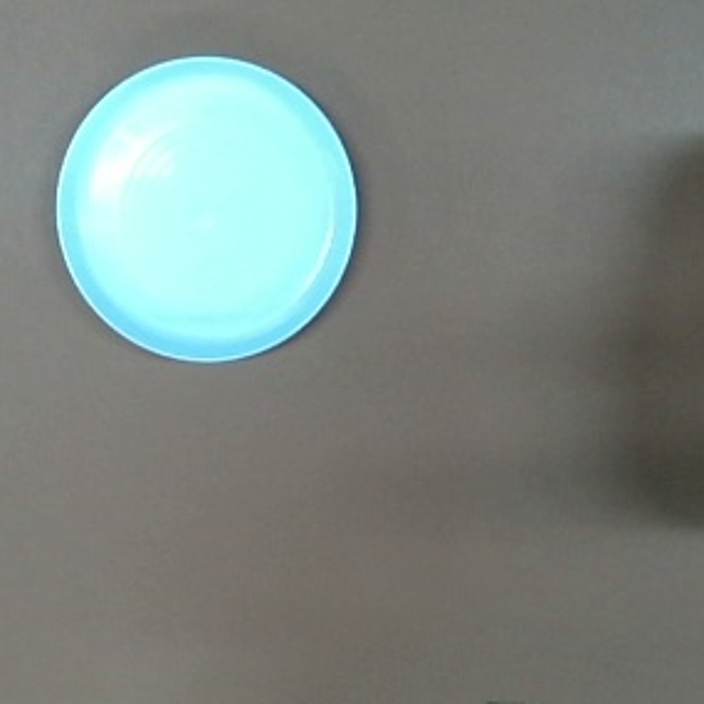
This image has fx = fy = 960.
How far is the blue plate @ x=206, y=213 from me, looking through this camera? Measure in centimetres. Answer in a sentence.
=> Seen from the camera, the blue plate @ x=206, y=213 lies at a depth of 60.3 cm.
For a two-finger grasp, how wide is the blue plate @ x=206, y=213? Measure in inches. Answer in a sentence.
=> The true width of the blue plate @ x=206, y=213 is 7.3 in.
